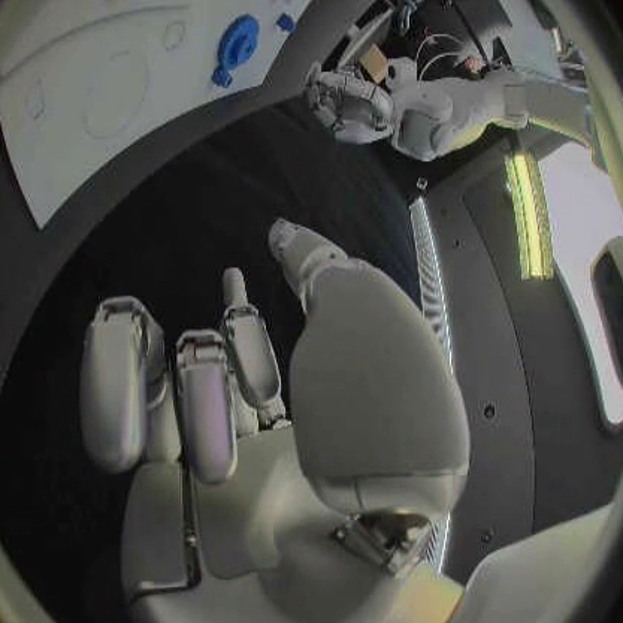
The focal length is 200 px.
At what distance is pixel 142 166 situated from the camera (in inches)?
6.60

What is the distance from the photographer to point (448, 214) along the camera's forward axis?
204.3 centimetres

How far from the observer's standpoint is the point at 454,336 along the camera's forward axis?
55.78 inches

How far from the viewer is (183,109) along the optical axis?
16.5 centimetres

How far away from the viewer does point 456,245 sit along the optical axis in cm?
177.3

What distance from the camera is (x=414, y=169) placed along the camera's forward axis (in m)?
2.446

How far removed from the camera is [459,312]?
1466 millimetres
